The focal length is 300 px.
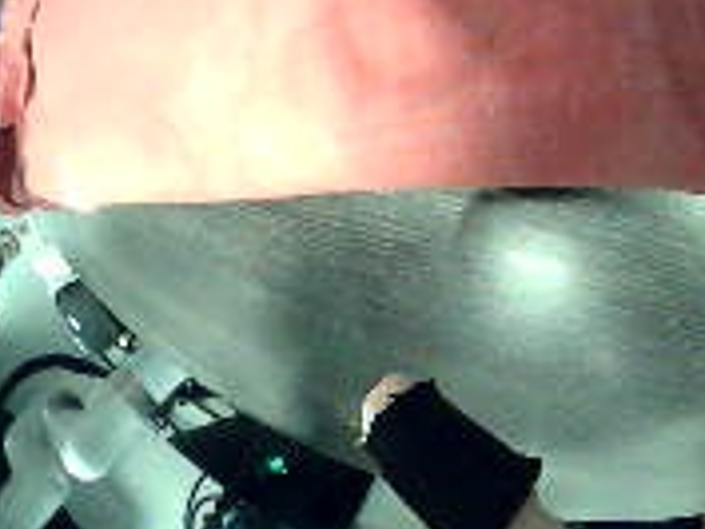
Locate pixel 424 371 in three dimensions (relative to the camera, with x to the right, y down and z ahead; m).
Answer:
(0.030, 0.047, 0.124)

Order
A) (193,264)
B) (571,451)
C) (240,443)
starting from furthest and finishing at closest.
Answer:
1. (240,443)
2. (193,264)
3. (571,451)

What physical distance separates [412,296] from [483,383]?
0.05 meters

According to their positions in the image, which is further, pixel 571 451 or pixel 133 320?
pixel 133 320

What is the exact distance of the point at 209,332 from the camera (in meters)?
0.21

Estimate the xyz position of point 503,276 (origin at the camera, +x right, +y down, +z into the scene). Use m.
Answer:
(0.045, 0.004, 0.082)

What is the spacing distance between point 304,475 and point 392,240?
55.0 centimetres

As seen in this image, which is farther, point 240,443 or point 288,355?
point 240,443

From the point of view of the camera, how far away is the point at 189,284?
18.2 cm

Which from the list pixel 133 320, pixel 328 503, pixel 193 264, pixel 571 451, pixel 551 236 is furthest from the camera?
pixel 328 503

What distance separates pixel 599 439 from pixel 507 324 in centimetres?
9.3

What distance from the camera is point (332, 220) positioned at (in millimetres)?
100

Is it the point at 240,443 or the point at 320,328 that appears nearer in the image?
the point at 320,328

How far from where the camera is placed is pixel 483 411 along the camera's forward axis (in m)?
0.12

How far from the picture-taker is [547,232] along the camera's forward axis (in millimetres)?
69

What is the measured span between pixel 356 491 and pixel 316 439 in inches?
12.49

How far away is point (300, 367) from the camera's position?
0.564 ft

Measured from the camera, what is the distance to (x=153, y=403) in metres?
0.44

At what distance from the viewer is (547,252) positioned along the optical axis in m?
0.07

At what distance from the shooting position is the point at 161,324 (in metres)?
0.27

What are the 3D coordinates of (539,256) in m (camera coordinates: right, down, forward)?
(0.052, -0.002, 0.073)

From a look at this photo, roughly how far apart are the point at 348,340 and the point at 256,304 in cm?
5.3

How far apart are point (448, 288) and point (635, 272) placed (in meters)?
0.06
